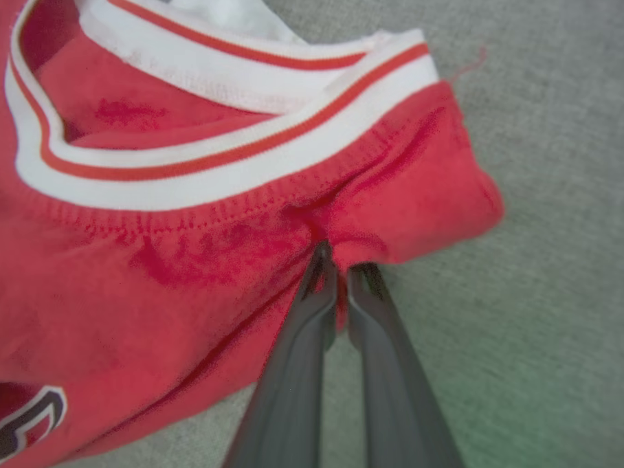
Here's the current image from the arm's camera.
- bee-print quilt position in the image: Not found
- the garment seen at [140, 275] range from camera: 100 millimetres
